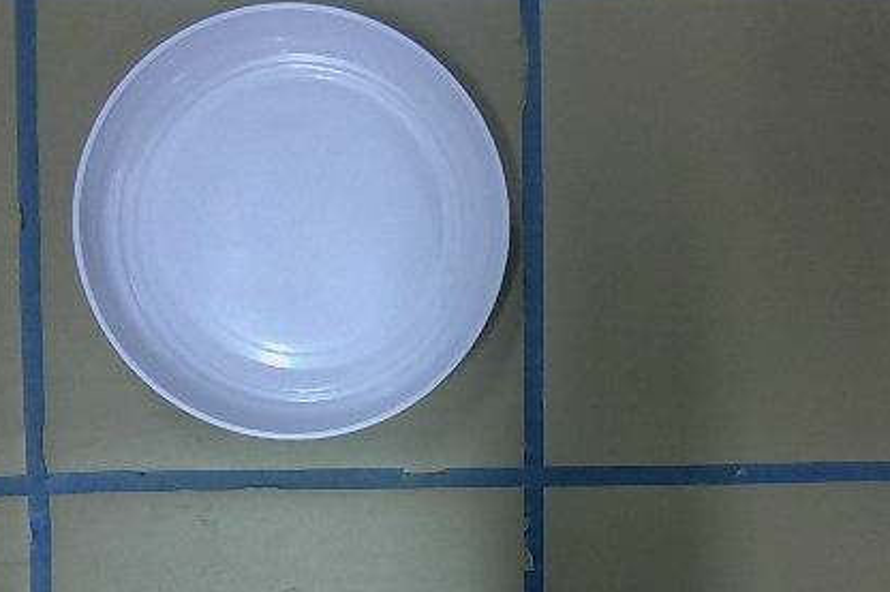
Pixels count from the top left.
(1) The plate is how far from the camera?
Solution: 47.7cm
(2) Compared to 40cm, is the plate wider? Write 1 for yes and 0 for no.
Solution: 0
